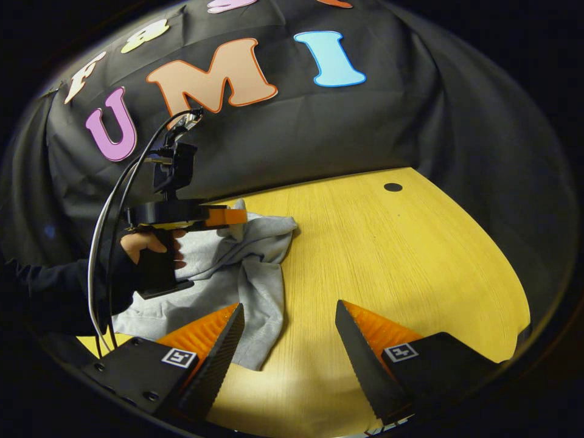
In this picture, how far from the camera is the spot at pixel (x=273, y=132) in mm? approximately 540 mm
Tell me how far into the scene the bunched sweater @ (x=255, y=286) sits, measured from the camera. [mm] approximately 299 mm
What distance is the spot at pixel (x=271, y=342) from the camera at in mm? approximately 221 mm
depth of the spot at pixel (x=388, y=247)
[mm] approximately 338 mm
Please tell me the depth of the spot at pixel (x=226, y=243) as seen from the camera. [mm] approximately 346 mm
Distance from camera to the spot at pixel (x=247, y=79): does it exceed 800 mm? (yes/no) no
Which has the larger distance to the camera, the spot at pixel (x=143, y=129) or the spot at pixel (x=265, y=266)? the spot at pixel (x=143, y=129)
